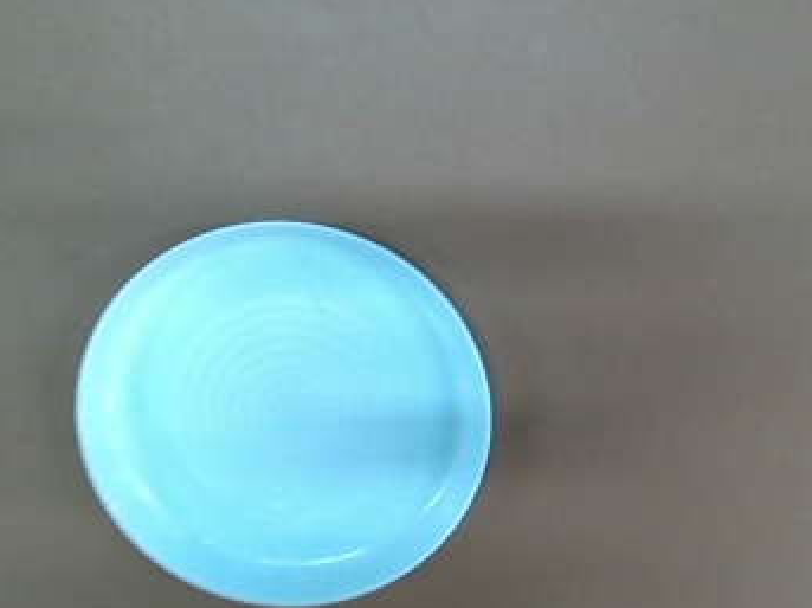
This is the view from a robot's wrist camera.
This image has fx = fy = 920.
### 9 cm wide hole, the plate pass or not
no

